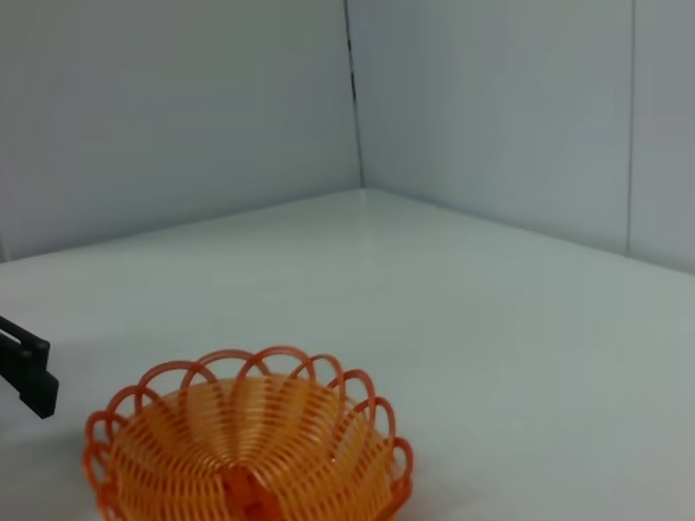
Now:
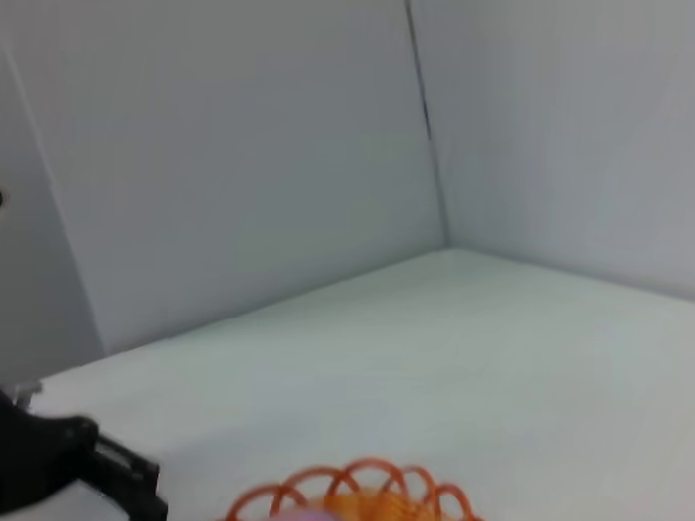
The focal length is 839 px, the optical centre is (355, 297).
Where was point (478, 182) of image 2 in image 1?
[397, 124]
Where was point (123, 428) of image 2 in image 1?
[24, 324]
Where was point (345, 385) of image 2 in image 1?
[254, 298]
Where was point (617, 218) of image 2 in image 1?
[525, 166]
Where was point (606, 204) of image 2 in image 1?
[516, 152]
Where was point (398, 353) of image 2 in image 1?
[308, 274]
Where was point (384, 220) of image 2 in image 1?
[301, 153]
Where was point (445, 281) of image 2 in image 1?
[357, 216]
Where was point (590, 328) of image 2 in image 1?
[491, 263]
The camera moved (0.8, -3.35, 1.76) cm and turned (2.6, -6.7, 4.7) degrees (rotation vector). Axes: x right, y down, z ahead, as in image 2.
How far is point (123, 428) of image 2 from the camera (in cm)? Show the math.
In image 1: (24, 324)
Lens distortion: small
Corrected for the turn = (24, 324) rotated by (-2.6, 6.7, -4.7) degrees = (137, 383)
Disparity in y = 383 - 428 = -45 px
Pixels from centre = 383 - 297 = 86 px
Depth = (focal length · move down - pixels from centre · move ahead) / disparity = (839 · (-3.35) - 86 · 1.76) / (-45) = (-2810.65 - 151.36) / (-45) = -2962.01 / (-45) = 65.8 cm
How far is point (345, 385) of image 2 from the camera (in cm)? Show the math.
In image 1: (254, 298)
Lens distortion: small
Corrected for the turn = (254, 298) rotated by (-2.6, 6.7, -4.7) degrees = (354, 340)
Disparity in y = 340 - 385 = -45 px
Pixels from centre = 340 - 297 = 43 px
Depth = (focal length · move down - pixels from centre · move ahead) / disparity = (839 · (-3.35) - 43 · 1.76) / (-45) = (-2810.65 - 75.68) / (-45) = -2886.33 / (-45) = 64.1 cm
